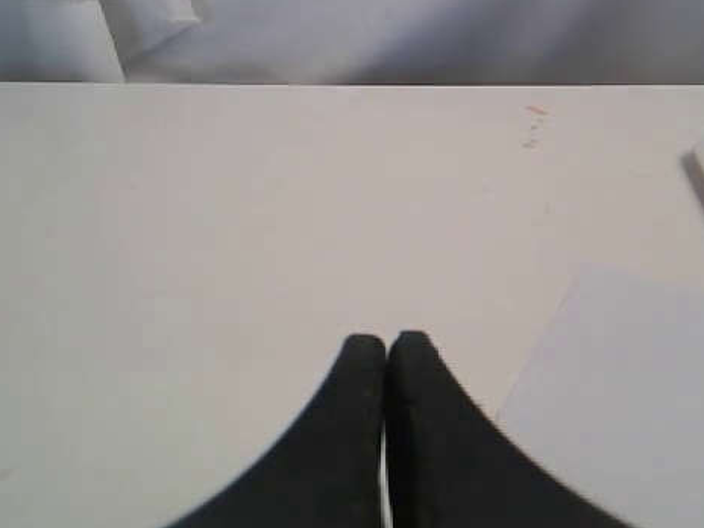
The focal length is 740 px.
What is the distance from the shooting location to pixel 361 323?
0.41m

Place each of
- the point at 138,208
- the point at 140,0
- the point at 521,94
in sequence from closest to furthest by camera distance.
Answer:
the point at 138,208, the point at 521,94, the point at 140,0

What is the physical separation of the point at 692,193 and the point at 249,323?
316 mm

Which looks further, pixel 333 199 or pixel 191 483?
pixel 333 199

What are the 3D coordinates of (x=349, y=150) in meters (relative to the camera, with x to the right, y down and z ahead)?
(-0.002, -0.088, 0.576)

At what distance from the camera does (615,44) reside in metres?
0.78

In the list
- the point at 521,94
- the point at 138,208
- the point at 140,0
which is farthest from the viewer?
the point at 140,0

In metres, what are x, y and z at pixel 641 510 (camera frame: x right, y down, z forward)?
(0.118, 0.100, 0.311)

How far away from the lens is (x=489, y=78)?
0.80m

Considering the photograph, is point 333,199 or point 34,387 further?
point 333,199

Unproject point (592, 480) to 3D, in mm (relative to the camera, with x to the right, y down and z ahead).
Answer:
(103, 92, 323)

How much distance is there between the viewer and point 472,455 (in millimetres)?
81

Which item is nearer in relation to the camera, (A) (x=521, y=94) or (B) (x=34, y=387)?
(B) (x=34, y=387)

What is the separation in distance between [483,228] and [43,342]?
267mm

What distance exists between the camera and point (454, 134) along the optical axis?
1.942 feet

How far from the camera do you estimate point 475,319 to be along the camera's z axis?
410 millimetres

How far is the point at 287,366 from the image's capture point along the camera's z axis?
38.7cm

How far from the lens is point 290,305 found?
426 millimetres

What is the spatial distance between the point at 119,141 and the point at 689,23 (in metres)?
0.58

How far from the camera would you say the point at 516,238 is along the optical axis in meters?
0.47

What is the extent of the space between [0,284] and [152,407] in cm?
15.3

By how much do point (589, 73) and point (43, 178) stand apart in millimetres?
563

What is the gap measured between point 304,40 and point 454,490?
777 mm
